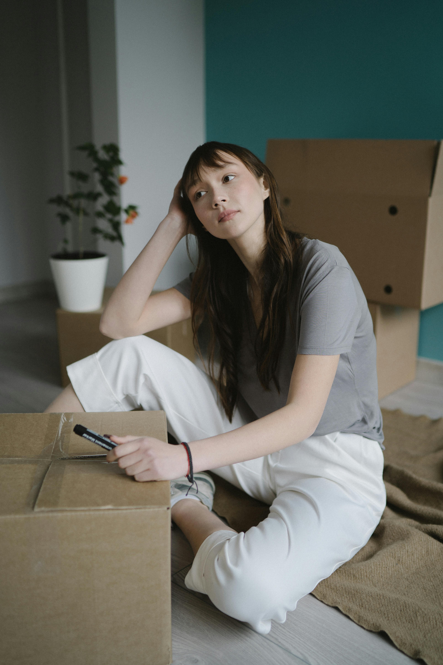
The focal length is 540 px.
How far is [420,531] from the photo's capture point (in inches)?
43.0

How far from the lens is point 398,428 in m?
1.63

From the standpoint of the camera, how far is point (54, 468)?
722 mm

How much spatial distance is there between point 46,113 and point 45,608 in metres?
3.23

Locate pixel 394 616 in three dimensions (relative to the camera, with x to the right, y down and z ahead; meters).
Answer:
(0.28, 0.47, 0.88)

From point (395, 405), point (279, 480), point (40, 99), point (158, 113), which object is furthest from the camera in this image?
point (40, 99)

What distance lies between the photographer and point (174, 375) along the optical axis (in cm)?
111

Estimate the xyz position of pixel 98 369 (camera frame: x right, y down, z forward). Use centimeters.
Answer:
(-25, 7, 107)

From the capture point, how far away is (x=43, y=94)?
129 inches

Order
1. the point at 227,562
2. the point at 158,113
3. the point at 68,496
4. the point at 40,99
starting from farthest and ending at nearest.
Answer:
1. the point at 40,99
2. the point at 158,113
3. the point at 227,562
4. the point at 68,496

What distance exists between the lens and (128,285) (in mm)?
1122

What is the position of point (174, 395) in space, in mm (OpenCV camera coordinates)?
(-96, 128, 1103)

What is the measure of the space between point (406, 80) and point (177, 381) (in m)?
1.49

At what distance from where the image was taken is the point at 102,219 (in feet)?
7.75

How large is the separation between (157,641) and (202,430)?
447mm

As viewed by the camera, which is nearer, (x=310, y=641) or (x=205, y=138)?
(x=310, y=641)

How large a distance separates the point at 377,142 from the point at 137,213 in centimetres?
91

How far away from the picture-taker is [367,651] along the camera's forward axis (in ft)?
2.73

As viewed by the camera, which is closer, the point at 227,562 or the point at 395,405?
the point at 227,562

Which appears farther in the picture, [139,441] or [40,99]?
[40,99]

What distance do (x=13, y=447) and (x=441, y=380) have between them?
1.70 metres

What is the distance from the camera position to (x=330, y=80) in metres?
2.14

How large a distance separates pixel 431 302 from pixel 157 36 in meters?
1.77
